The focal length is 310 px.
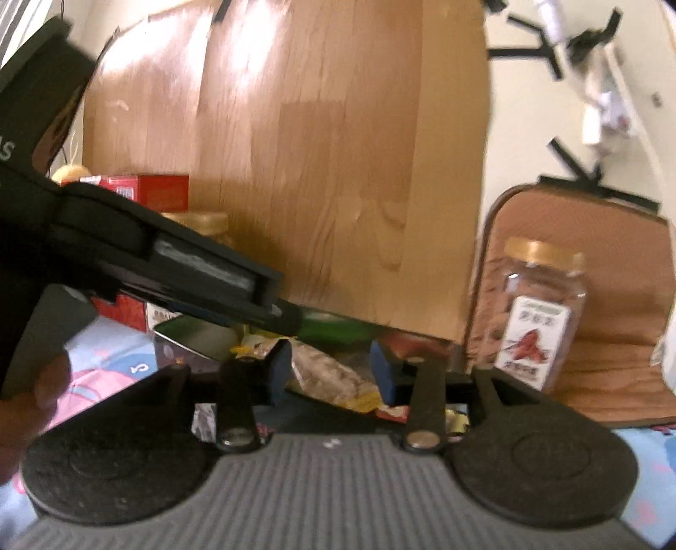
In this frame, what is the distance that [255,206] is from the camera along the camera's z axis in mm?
413

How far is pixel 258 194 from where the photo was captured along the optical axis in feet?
1.341

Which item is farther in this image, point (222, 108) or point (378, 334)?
point (222, 108)

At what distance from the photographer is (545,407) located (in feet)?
0.185

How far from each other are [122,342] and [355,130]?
37.8 cm

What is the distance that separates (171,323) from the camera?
0.204 m

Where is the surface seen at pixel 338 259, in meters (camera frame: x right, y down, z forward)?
(0.011, -0.014, 0.400)

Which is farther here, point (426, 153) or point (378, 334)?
point (426, 153)

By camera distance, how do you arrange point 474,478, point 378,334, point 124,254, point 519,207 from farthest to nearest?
point 519,207 → point 378,334 → point 124,254 → point 474,478

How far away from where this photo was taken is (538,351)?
9.44 inches

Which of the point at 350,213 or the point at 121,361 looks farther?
the point at 350,213

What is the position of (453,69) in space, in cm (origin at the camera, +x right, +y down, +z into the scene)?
(15.0, -24.3, 30.4)

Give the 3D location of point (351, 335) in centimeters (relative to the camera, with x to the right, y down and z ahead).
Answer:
(1.9, 5.5, 26.3)

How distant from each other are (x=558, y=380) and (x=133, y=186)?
544 mm

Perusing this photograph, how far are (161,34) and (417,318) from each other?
642 mm

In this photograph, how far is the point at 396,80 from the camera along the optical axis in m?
0.326

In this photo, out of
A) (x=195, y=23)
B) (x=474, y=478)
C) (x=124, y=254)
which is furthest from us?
(x=195, y=23)

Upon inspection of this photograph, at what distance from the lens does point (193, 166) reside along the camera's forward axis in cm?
42.8

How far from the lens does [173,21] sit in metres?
0.377

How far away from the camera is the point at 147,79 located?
1.360ft

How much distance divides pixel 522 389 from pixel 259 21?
506 mm

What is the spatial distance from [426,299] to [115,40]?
78.3 centimetres

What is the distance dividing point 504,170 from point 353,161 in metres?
0.186
